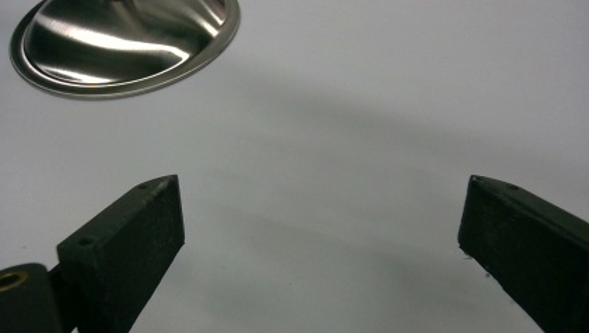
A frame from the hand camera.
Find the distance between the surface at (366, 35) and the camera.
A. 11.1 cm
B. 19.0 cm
B. 19.0 cm

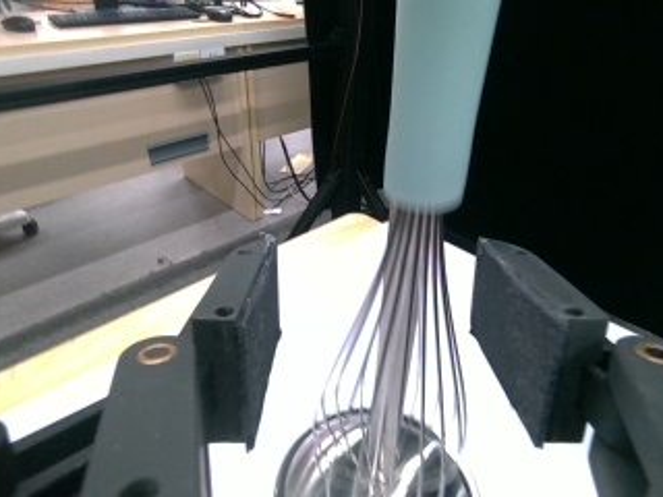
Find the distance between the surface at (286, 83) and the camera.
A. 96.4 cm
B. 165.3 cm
B. 165.3 cm

